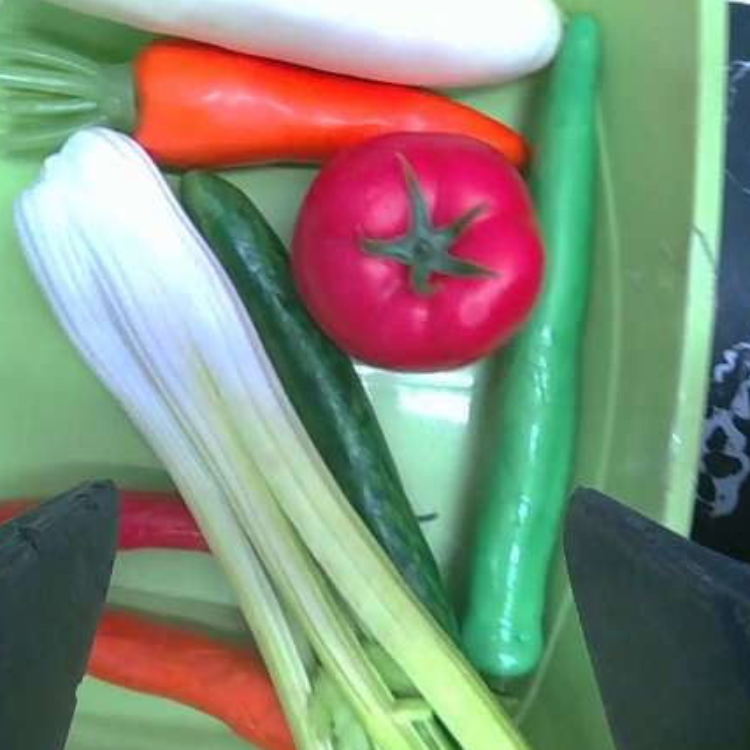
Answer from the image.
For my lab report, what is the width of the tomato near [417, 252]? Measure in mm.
78 mm or so.
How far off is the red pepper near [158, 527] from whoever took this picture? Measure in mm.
About 272 mm.
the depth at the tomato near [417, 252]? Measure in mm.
The tomato near [417, 252] sits about 230 mm away.
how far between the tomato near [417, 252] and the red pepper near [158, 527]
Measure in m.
They're about 0.133 m apart.
